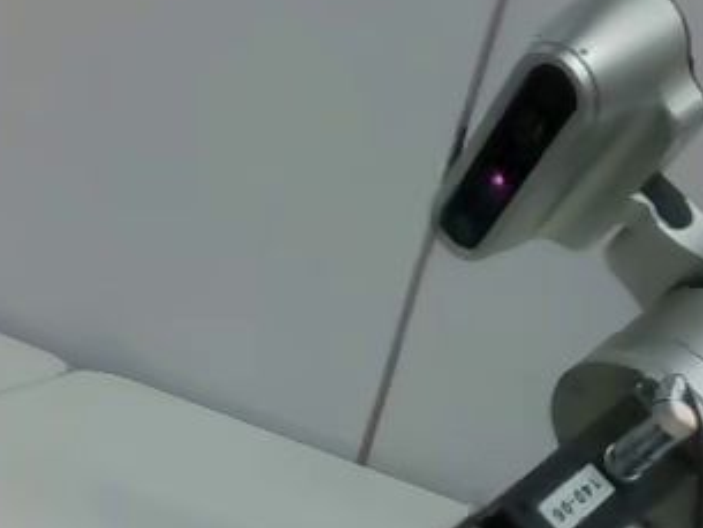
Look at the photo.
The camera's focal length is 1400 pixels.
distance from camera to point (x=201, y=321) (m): 0.847
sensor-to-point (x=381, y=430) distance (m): 0.822
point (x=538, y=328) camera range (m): 0.792
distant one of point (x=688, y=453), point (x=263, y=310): point (x=263, y=310)
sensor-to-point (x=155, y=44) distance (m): 0.842
